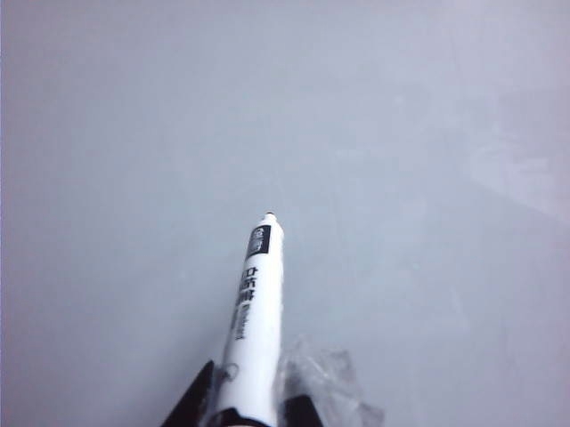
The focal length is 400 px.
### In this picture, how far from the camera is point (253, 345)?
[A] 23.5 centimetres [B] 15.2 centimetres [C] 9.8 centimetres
[C]

